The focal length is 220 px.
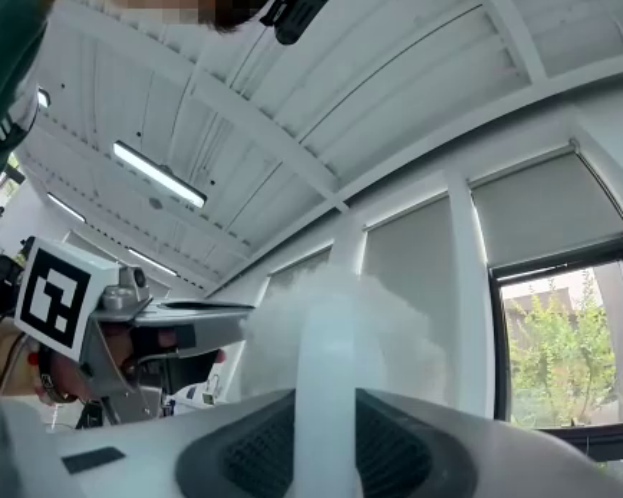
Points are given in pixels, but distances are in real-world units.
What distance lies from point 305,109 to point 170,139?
145.6 cm

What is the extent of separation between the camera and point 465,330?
634mm

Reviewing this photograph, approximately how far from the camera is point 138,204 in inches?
121.42

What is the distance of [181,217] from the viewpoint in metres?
2.85

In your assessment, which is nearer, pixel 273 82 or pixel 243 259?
pixel 273 82

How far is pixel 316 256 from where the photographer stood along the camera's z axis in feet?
7.57

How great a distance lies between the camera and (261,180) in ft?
7.18

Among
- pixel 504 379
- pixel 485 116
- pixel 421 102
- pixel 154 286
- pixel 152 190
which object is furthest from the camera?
pixel 154 286

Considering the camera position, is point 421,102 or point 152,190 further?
point 152,190

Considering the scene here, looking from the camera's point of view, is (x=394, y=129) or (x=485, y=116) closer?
(x=485, y=116)

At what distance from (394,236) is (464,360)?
1.08 meters

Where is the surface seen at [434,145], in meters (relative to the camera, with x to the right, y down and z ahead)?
(0.780, -0.697, 1.249)

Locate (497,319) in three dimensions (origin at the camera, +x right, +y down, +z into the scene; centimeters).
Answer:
(87.5, 31.0, 77.9)

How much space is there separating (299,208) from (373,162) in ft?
3.29

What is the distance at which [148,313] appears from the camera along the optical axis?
0.15m

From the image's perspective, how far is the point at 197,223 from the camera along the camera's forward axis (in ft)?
9.67

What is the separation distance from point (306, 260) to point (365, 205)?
3.269 feet

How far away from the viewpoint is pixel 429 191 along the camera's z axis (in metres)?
1.38

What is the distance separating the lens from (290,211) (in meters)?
2.45

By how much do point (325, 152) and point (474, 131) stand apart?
44.86 inches

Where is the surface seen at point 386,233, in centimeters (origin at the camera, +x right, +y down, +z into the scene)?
(58.0, -13.0, 162.8)

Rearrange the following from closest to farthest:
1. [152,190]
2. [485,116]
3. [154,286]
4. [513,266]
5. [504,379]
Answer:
[504,379] < [513,266] < [485,116] < [152,190] < [154,286]

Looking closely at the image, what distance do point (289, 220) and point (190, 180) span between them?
1.27 metres
